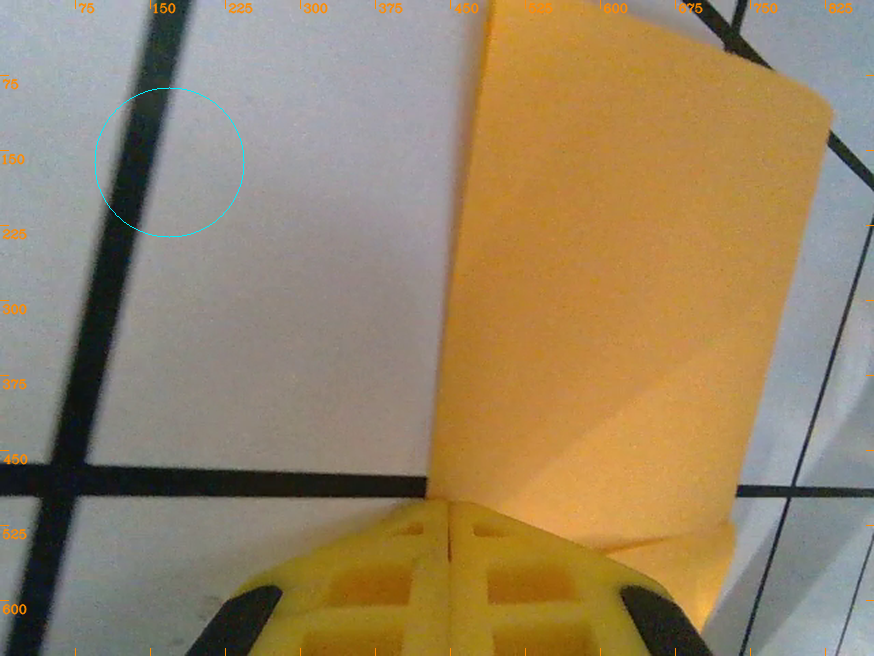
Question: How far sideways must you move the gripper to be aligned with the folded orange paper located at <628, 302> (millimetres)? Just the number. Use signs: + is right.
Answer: 37

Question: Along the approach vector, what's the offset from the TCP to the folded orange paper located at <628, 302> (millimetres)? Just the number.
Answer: 30

